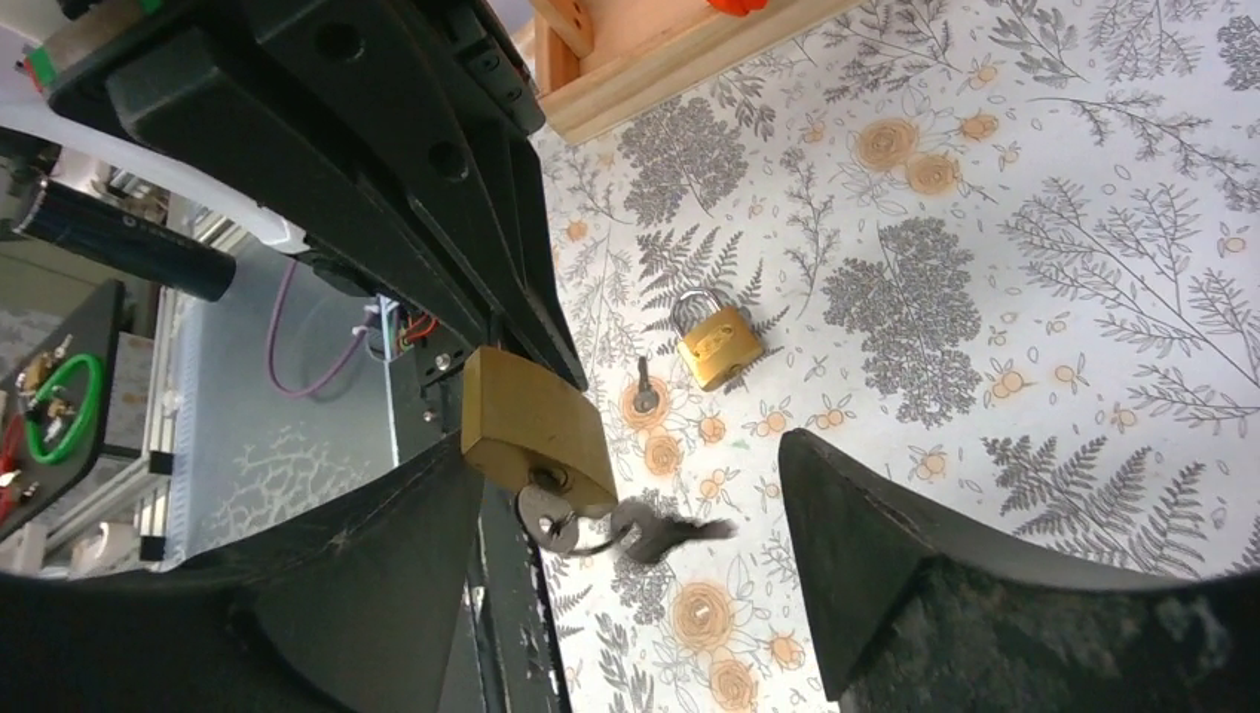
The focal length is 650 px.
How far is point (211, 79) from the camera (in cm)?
10.7
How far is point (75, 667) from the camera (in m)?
0.045
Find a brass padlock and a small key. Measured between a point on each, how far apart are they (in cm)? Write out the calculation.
Brass padlock: pixel (719, 348), depth ~ 42.1 cm
Small key: pixel (645, 400), depth ~ 45.8 cm
Gap across the image ~ 6.0 cm
Depth gap = 45.8 - 42.1 = 3.7 cm
Distance = sqrt(gap across the image**2 + depth gap**2) = sqrt(6.0**2 + 3.7**2) = 7.0 cm
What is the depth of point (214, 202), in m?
0.433
